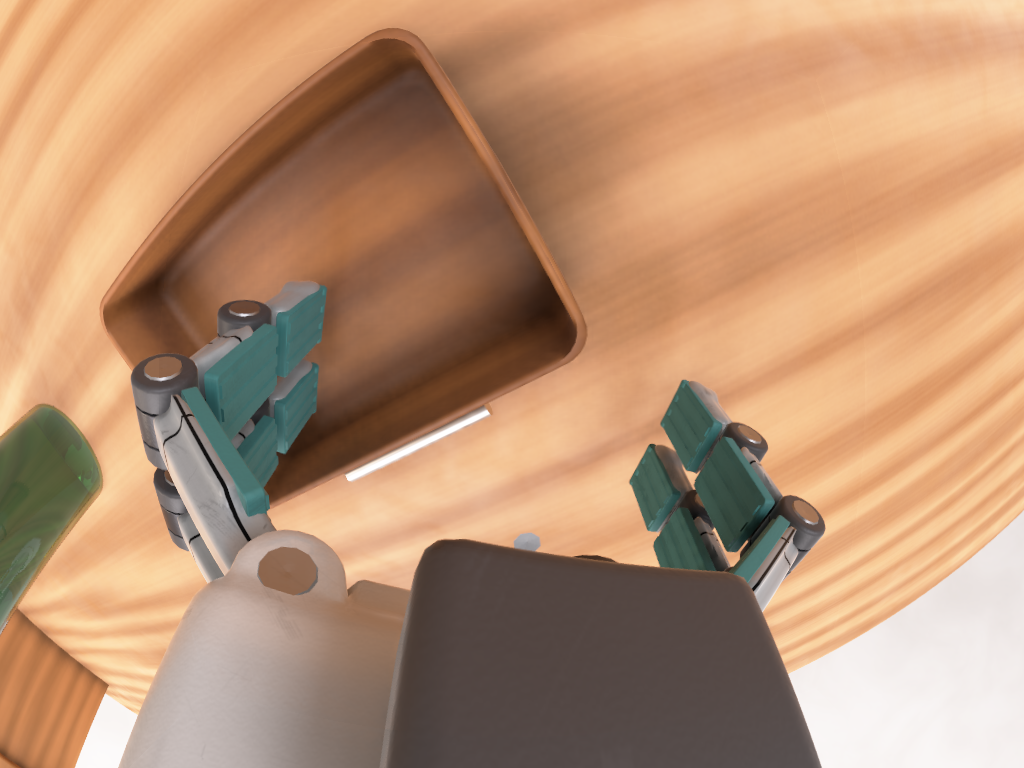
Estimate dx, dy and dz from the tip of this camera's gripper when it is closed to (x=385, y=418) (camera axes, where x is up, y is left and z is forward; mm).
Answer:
(-8, 38, 1)

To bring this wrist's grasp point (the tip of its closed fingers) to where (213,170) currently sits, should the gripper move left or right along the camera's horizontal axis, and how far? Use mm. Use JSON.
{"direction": "left", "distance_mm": 73}

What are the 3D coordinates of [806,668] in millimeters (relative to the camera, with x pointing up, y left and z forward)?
(-1302, -1348, 1456)

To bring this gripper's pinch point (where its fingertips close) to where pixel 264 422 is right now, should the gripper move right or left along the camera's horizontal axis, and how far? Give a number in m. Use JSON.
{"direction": "left", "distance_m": 0.061}

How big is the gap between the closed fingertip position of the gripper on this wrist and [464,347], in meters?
0.021

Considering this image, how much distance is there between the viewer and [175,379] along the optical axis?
0.069 meters

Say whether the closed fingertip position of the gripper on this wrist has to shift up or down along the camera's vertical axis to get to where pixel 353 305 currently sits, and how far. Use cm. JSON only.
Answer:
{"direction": "up", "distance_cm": 3.1}

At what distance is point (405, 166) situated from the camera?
128mm

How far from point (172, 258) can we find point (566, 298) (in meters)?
0.143

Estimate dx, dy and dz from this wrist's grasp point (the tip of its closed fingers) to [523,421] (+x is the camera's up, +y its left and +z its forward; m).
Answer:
(-0.012, -0.011, 0.031)

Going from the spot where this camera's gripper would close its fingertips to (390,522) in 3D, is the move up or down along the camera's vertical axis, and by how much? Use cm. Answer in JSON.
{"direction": "down", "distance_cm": 6.4}

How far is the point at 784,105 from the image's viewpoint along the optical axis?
0.390ft

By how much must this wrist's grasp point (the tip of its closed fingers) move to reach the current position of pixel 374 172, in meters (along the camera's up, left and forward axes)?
(0.071, 0.038, -0.022)

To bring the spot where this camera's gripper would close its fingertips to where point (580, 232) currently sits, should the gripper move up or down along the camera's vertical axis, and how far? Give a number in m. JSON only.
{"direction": "up", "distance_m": 0.054}

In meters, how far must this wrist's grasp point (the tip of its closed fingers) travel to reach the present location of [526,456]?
0.049

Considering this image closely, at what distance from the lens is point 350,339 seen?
15.6 centimetres

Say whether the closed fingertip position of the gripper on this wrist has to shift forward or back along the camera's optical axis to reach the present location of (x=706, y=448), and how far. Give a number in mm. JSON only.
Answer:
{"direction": "back", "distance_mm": 22}

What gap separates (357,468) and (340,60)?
12.9 centimetres

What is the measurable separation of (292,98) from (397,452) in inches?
4.47

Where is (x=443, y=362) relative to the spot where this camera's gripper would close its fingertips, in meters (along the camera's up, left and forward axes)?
(0.011, 0.019, 0.010)
